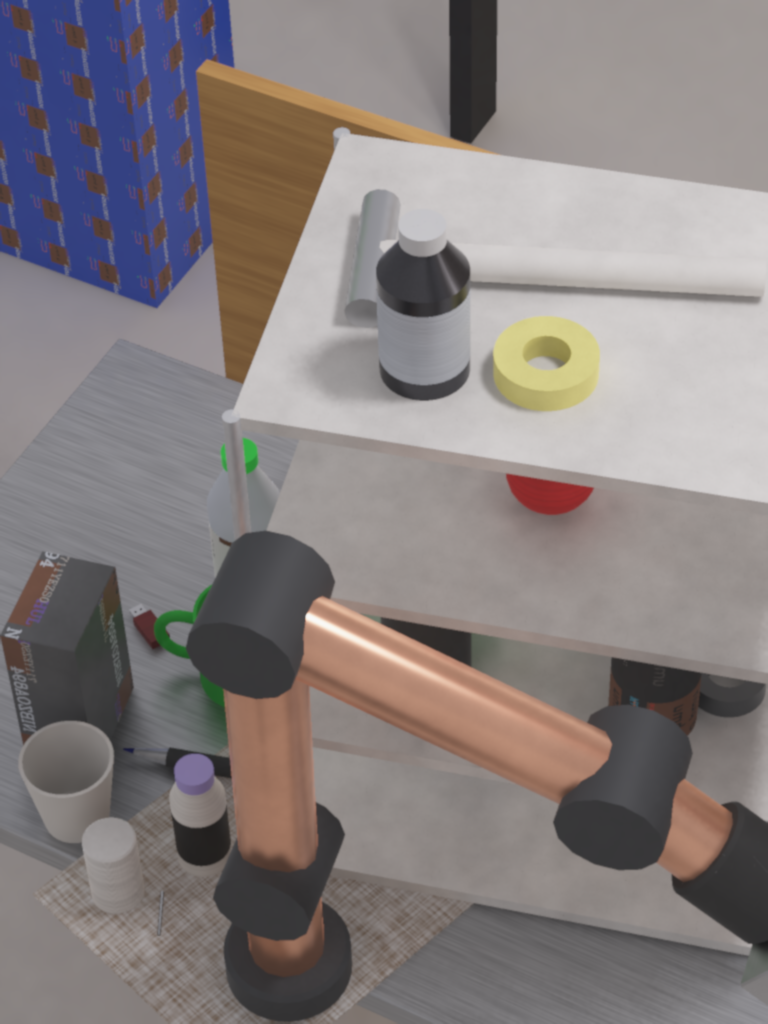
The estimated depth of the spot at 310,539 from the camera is 6 ft.
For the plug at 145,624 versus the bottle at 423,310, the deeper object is the plug.
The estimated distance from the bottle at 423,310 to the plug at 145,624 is 2 ft.
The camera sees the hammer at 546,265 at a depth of 6 ft.
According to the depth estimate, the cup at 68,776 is 7 ft from the camera.
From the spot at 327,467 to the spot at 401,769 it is 1 ft.
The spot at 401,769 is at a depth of 7 ft.
